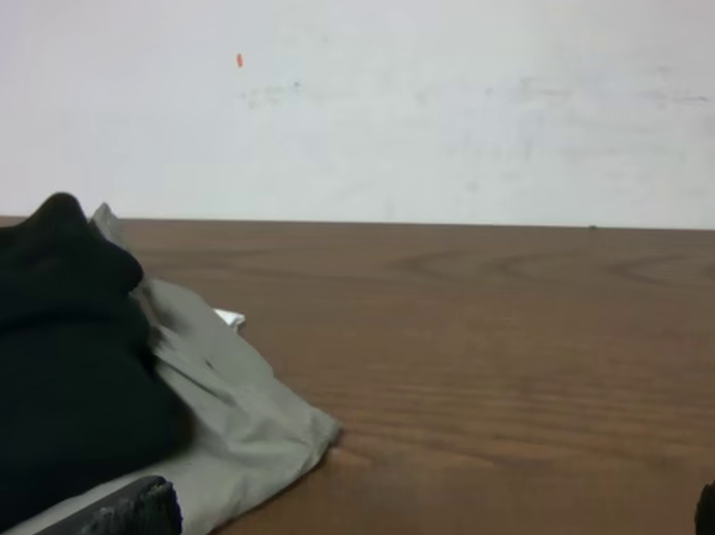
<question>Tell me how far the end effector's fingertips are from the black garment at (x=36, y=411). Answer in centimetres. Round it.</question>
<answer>approximately 23cm</answer>
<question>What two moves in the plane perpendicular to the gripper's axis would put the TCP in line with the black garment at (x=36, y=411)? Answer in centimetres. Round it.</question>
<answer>18cm to the left and 7cm down</answer>
